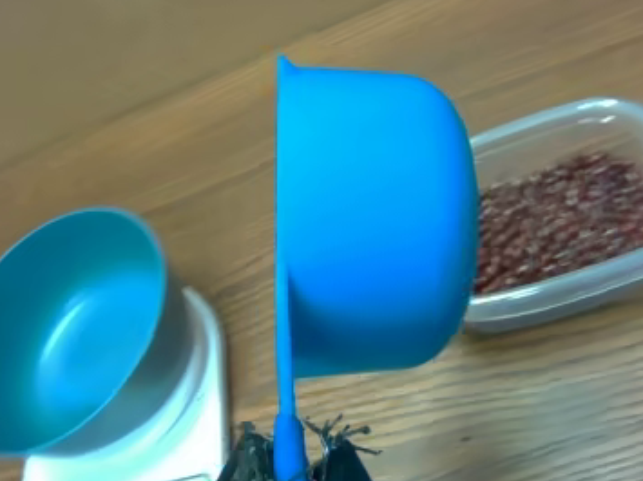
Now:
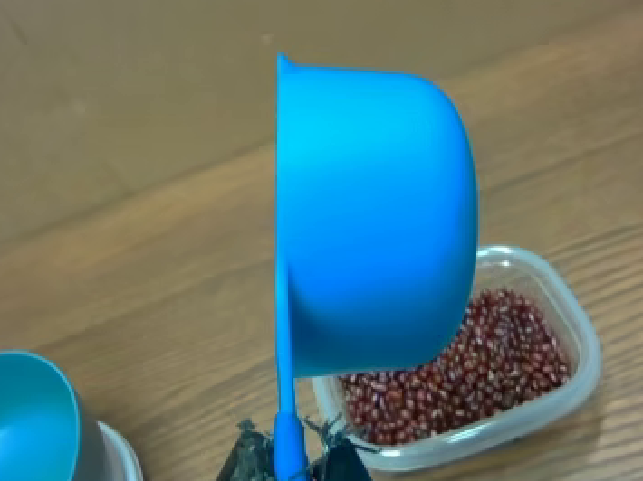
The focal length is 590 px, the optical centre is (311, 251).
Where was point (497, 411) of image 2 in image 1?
[590, 268]
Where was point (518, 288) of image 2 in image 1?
[618, 149]
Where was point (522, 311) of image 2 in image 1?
[620, 173]
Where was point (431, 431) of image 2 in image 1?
[518, 285]
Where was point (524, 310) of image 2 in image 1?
[622, 171]
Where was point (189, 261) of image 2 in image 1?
[265, 138]
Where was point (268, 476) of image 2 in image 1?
on the gripper
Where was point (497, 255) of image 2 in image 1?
[600, 110]
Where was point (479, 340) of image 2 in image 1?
[570, 202]
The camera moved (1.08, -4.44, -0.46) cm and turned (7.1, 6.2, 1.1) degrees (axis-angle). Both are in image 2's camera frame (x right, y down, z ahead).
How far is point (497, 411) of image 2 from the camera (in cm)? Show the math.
Match in image 1: (590, 268)
Lens distortion: small
Without the rotation = (590, 268) rotated by (-7.1, -6.2, -1.1) degrees = (519, 335)
Parallax in y = 335 - 411 = -76 px
Pixels from centre = 335 - 251 = 84 px
Depth = (focal length * move down - pixels from centre * move ahead) / parallax = (590 * (-4.44) - 84 * (-0.46)) / (-76) = (-2619.6 - (-38.64)) / (-76) = -2580.96 / (-76) = 34.0 cm
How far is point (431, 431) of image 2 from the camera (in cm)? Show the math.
Match in image 1: (518, 285)
Lens distortion: small
Without the rotation = (518, 285) rotated by (-7.1, -6.2, -1.1) degrees = (452, 354)
Parallax in y = 354 - 431 = -77 px
Pixels from centre = 354 - 251 = 103 px
Depth = (focal length * move down - pixels from centre * move ahead) / parallax = (590 * (-4.44) - 103 * (-0.46)) / (-77) = (-2619.6 - (-47.38)) / (-77) = -2572.22 / (-77) = 33.4 cm
